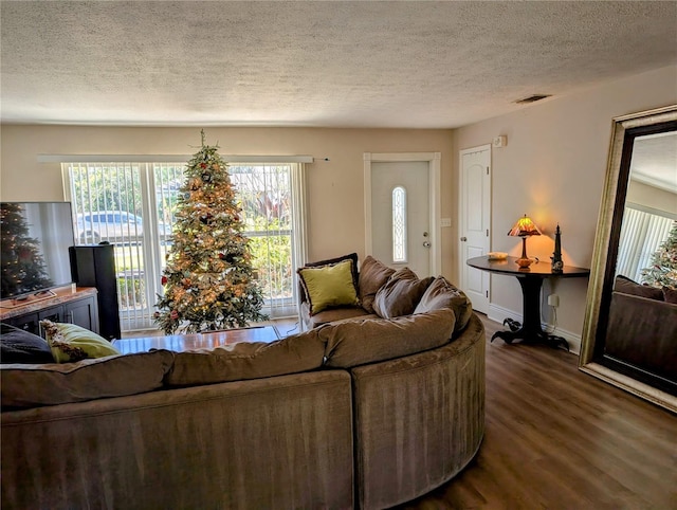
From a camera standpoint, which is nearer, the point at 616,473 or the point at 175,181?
the point at 616,473

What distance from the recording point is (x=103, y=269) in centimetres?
457

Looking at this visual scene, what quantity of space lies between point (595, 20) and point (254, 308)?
3.71 meters

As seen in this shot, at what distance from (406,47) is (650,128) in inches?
80.9

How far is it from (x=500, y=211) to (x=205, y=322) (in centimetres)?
347

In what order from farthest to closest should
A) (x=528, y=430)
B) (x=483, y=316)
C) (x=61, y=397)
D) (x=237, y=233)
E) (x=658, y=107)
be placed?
(x=483, y=316) → (x=237, y=233) → (x=658, y=107) → (x=528, y=430) → (x=61, y=397)

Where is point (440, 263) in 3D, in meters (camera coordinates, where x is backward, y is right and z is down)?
(-5.98, 1.39, 0.12)

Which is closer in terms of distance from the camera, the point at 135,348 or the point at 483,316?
the point at 135,348

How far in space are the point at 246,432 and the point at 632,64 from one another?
11.3ft

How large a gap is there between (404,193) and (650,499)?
171 inches

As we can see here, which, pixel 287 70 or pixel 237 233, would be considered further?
pixel 237 233

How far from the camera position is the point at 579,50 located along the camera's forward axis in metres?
2.77

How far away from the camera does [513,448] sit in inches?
98.4

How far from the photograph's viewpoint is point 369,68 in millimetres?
3018

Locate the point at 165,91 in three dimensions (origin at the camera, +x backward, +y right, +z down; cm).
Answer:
(-348, -138, -130)

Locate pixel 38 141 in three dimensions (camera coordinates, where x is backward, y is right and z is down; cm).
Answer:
(-480, -329, -125)

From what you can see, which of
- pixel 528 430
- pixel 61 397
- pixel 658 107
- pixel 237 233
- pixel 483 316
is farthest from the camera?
pixel 483 316

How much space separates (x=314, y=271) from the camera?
431cm

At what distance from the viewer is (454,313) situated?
232 centimetres

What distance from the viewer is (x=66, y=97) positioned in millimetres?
3625

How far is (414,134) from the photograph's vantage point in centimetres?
576

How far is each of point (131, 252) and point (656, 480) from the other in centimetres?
507

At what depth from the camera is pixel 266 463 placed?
5.87 ft
